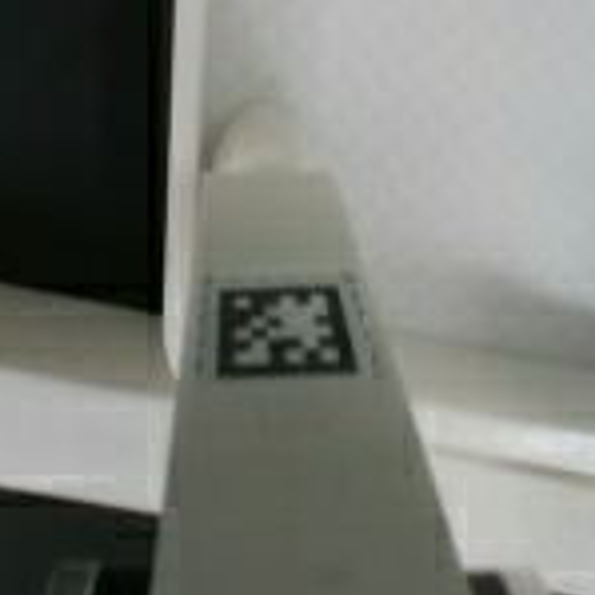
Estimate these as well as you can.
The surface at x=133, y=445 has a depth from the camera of 17.0 centimeters.
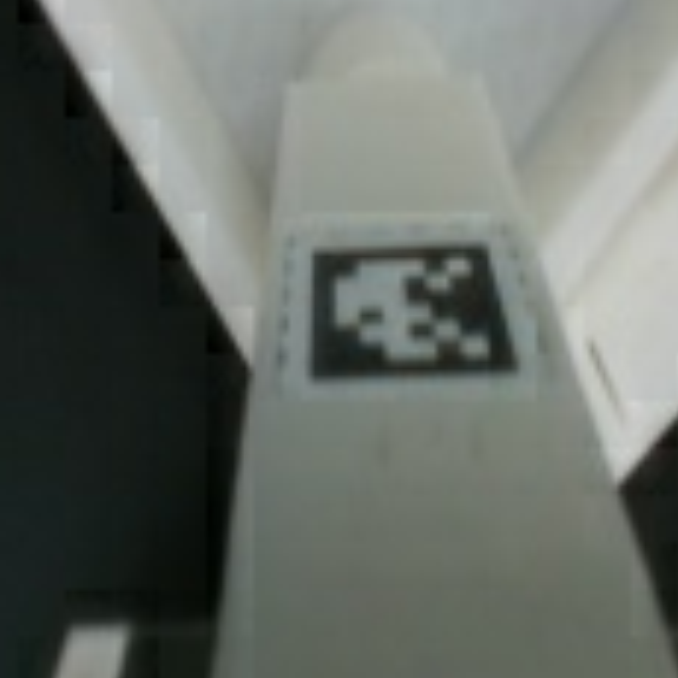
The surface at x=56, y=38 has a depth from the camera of 17.2 centimeters.
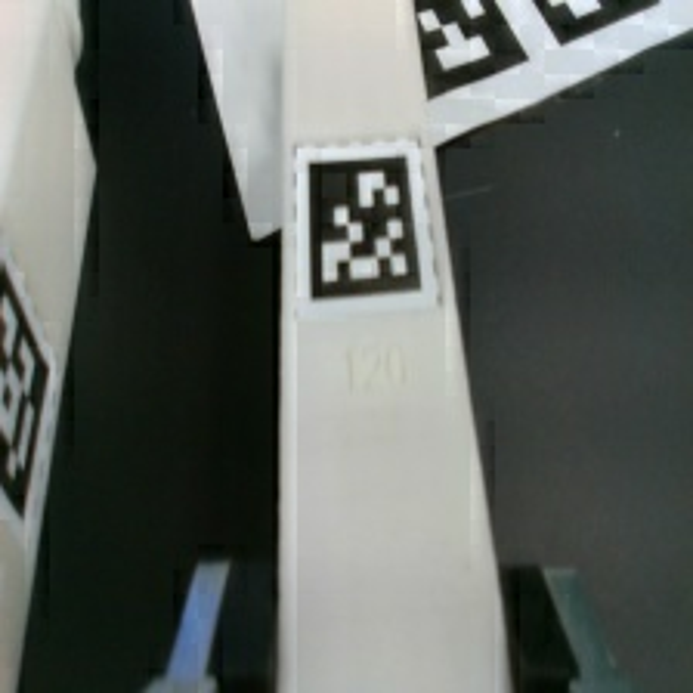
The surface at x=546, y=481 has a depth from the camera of 11.1 centimeters.
